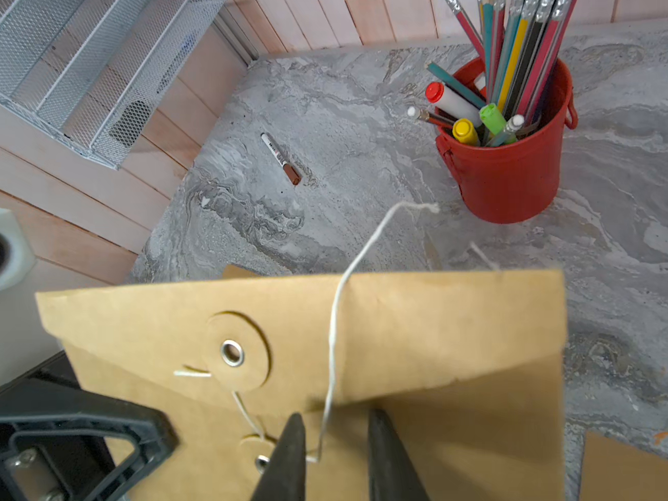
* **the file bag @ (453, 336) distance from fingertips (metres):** 0.043
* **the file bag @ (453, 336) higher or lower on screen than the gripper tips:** higher
